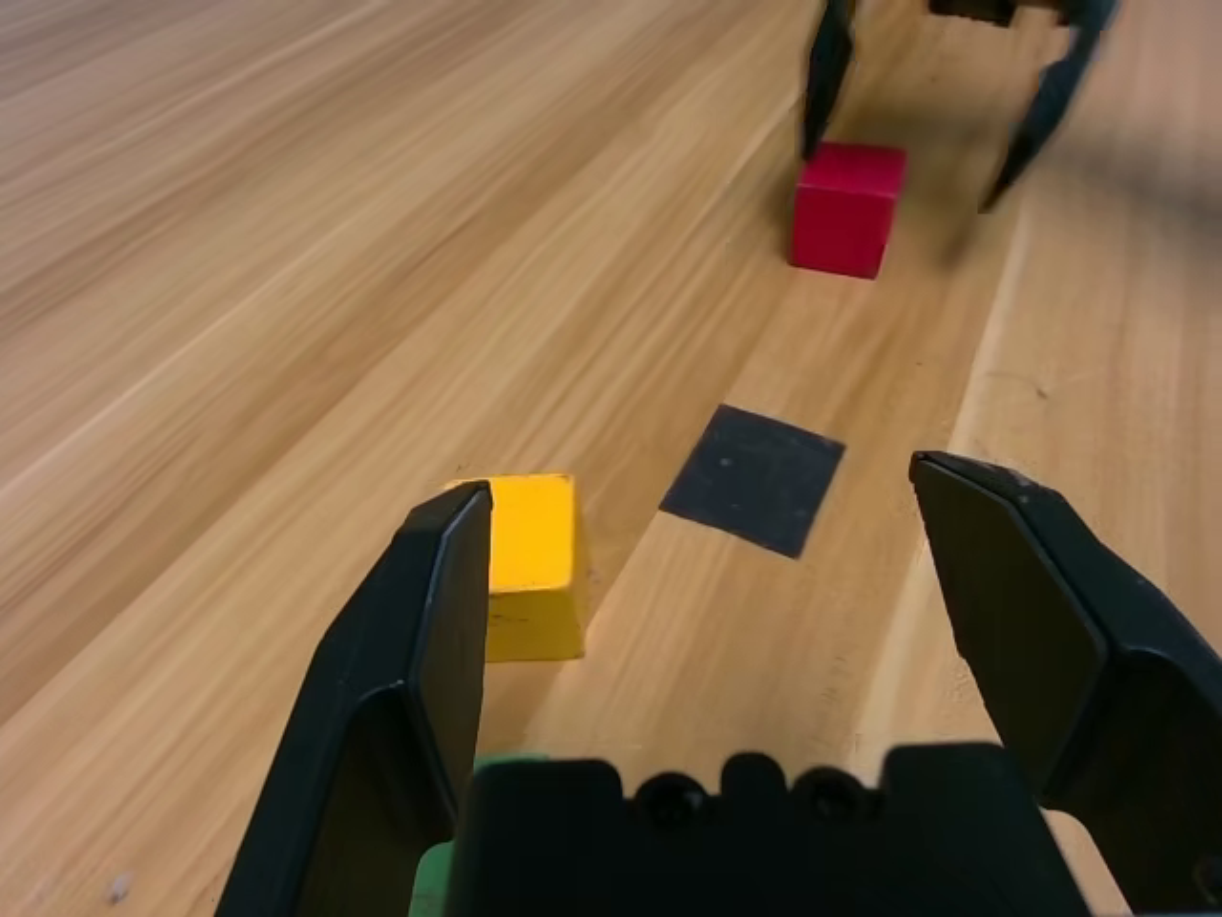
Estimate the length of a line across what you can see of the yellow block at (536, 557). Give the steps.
Real span ≈ 5.5 cm
Edges: (536, 474), (536, 660)
Span in the image = 660 − 474 = 186 px
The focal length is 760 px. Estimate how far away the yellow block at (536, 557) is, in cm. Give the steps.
Distance from the camera = focal length × real span ÷ span in the image = 760 × 5.5 ÷ 186 = 22.5 cm
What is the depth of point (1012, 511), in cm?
9.7
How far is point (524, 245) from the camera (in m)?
0.370
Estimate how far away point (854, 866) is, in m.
0.053
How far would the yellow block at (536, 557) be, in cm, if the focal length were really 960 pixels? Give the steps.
Distance from the camera = focal length × real span ÷ span in the image = 960 × 5.5 ÷ 186 = 28.4 cm
